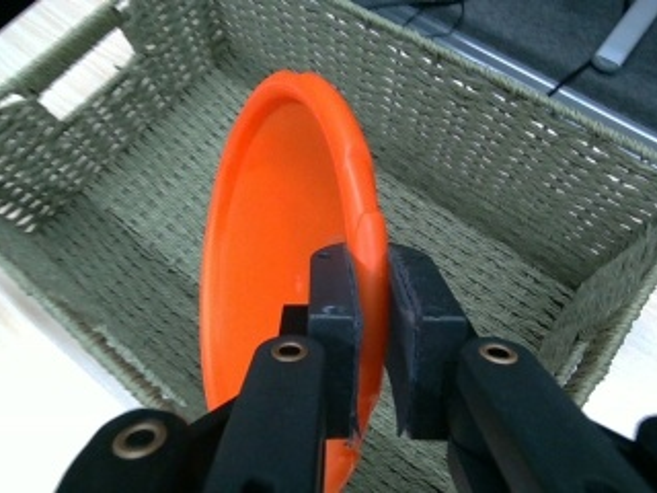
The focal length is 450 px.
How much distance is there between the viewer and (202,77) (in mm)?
422

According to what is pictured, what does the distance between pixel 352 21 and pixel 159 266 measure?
0.767 feet

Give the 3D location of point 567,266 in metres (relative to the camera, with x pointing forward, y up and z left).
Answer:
(0.332, -0.015, -0.177)

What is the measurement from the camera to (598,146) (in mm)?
254

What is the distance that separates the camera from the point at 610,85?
1.386 m

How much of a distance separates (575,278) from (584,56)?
1389 mm

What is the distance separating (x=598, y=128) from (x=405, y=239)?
0.491 feet

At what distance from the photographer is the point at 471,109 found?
0.291 m

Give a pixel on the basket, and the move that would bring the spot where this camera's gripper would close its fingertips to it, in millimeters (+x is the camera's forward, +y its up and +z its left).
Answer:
(524,165), offset (187, 61, -124)

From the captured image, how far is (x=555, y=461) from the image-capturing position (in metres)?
0.048

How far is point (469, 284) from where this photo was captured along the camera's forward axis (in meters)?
0.335

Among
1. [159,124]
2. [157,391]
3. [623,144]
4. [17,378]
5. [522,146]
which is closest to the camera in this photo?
[157,391]

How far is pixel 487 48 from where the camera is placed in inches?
56.66

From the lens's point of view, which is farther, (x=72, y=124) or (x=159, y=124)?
(x=159, y=124)

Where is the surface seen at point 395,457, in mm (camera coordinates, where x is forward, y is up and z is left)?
(300, -142, -45)

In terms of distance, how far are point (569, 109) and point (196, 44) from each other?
30.5 centimetres

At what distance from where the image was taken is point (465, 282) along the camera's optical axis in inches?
13.21

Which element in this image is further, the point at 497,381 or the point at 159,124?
the point at 159,124

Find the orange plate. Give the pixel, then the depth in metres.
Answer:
[272,247], 0.208 metres
